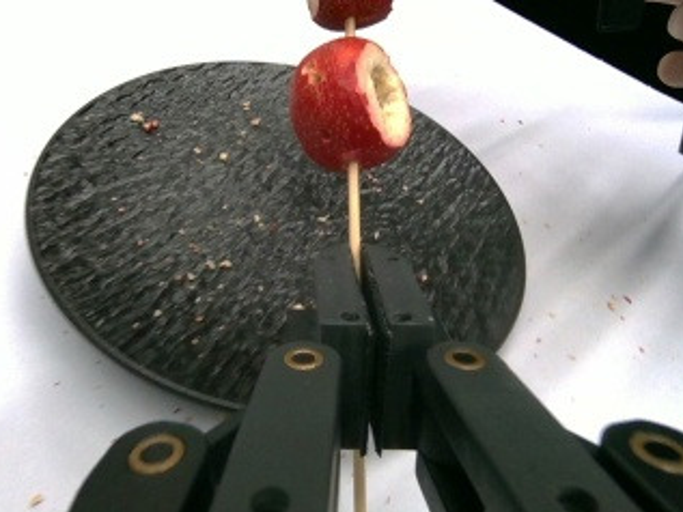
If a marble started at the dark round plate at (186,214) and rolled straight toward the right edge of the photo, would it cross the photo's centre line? yes
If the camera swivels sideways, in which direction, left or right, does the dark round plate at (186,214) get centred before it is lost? left
